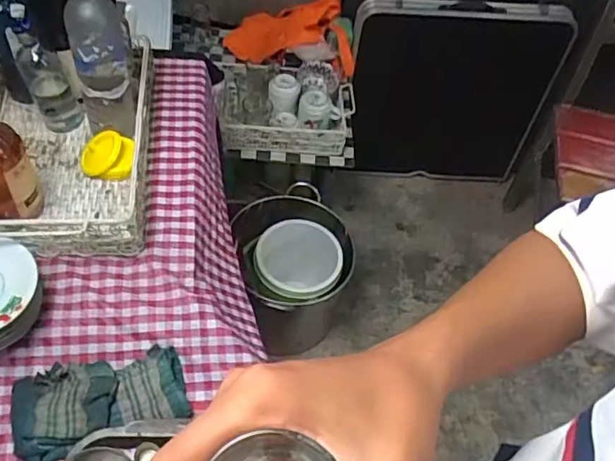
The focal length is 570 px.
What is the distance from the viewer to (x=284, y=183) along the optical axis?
5.205ft

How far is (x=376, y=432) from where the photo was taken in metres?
0.214

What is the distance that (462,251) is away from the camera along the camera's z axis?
6.234 ft

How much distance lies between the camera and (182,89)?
1.011 meters

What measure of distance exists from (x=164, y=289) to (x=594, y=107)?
1.462 meters

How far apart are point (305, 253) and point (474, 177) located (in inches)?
34.09

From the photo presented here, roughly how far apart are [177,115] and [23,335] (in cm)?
44.8

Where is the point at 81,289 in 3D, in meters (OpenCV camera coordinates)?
(-0.312, 0.082, 0.763)

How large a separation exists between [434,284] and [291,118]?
72.9 centimetres

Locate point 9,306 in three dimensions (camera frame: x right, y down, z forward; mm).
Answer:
(-364, 92, 670)

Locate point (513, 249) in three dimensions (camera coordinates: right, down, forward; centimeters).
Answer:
(14.0, 1.3, 39.2)

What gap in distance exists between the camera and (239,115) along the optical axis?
1423mm

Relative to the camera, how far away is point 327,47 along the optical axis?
161.2 centimetres

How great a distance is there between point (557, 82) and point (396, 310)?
33.35 inches

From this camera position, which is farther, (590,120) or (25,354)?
(590,120)

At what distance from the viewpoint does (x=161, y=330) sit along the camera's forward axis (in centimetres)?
74.7

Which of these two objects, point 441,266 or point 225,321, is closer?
point 225,321

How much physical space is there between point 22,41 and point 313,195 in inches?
33.74

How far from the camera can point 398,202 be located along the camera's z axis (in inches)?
78.78

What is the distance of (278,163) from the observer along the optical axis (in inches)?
59.40

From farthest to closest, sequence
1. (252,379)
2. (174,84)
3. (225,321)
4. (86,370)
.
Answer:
(174,84) > (225,321) > (86,370) > (252,379)

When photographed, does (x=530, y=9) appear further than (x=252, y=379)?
Yes

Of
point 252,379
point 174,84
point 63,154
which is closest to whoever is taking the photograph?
point 252,379
